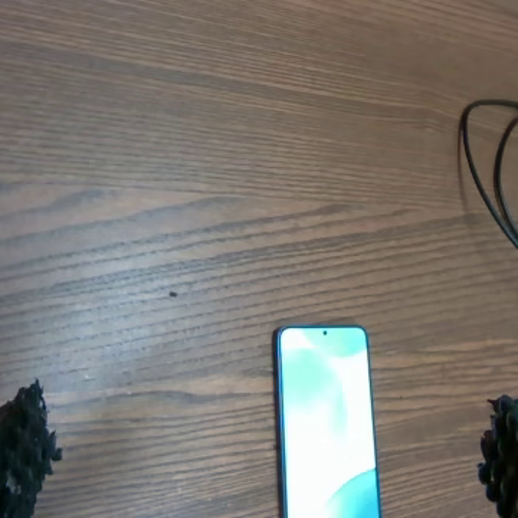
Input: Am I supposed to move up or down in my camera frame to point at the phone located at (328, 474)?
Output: Down
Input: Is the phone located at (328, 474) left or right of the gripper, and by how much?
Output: 1.4 in right
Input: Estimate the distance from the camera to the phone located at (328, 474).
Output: 12.2 in
